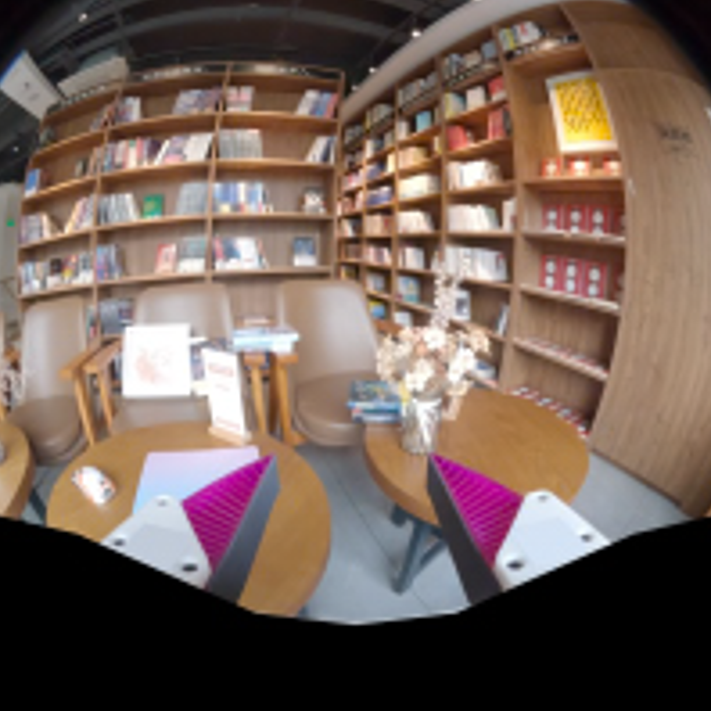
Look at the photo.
How far does the point at column 184, row 303 lie from the point of view of this shot, in centimetres? Return JSON.
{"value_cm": 113.1}
What's the camera depth reading for the pale sheet at column 181, row 475, in centimetres? Return JSON.
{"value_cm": 51.5}
From where the camera is, is the point at column 418, row 102 the more distant one compared to the round wooden table at column 292, row 511? Return JSON.
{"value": true}
Please identify which of the white sign at column 156, row 360 and the point at column 238, row 228 is nearest the camera. Return JSON.
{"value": "white sign at column 156, row 360"}
Between the white sheet at column 134, row 551 and the point at column 328, row 518, what's closest to the camera? Return JSON.
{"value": "white sheet at column 134, row 551"}
